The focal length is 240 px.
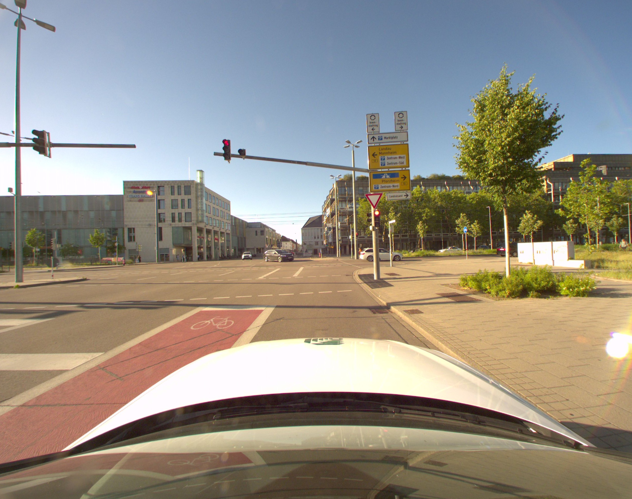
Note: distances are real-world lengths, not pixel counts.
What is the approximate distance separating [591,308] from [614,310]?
290 millimetres

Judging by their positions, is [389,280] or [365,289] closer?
[365,289]

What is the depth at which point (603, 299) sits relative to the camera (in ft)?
17.5

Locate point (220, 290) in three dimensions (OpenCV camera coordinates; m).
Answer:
(-3.82, 1.61, 9.05)

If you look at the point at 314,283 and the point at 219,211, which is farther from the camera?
the point at 219,211

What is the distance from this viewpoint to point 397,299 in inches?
265

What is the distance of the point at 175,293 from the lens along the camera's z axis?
850 cm

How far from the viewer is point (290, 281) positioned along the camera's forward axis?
1141cm

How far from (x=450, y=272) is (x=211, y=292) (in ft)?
37.6

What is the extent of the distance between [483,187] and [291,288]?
24.3 ft

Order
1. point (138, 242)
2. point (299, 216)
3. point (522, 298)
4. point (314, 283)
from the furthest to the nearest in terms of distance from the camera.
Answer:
point (138, 242) > point (299, 216) > point (314, 283) > point (522, 298)

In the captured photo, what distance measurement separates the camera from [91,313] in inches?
234

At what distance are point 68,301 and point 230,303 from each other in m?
5.32

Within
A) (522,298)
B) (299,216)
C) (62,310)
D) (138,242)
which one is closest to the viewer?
(522,298)

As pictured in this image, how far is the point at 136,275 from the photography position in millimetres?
16190

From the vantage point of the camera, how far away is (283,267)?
2011 cm

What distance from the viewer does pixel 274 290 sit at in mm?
8803

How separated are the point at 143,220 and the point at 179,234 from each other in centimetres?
949

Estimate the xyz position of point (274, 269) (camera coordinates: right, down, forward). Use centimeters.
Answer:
(-367, 167, 1897)

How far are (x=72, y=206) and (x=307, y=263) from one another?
7143 centimetres

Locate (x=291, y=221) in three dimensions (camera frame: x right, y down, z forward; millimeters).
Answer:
(-4156, -3873, 34370)

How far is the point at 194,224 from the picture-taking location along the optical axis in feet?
202

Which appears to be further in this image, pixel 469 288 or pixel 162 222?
pixel 162 222
